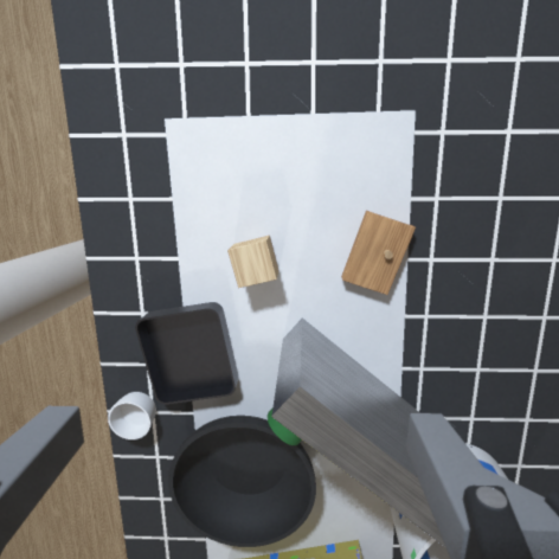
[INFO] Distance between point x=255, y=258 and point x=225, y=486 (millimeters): 272 mm
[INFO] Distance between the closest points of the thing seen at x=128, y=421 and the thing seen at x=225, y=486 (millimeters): 37 mm
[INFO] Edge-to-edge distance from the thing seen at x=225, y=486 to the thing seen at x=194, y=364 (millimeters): 20 mm
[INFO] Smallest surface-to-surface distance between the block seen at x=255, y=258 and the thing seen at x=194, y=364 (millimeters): 36 mm
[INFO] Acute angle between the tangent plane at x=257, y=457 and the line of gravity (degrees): 90 degrees
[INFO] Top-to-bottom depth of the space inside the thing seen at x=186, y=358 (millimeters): 19 mm
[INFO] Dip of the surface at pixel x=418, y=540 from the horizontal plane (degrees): 89 degrees
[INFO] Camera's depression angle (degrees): 75 degrees
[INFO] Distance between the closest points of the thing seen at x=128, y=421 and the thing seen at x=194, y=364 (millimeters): 16 mm
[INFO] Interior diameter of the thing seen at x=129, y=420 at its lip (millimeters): 40 mm
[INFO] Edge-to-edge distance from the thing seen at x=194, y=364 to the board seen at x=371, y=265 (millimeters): 120 mm
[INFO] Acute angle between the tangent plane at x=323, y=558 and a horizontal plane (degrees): 90 degrees
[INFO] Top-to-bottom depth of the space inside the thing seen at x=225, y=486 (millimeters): 38 mm
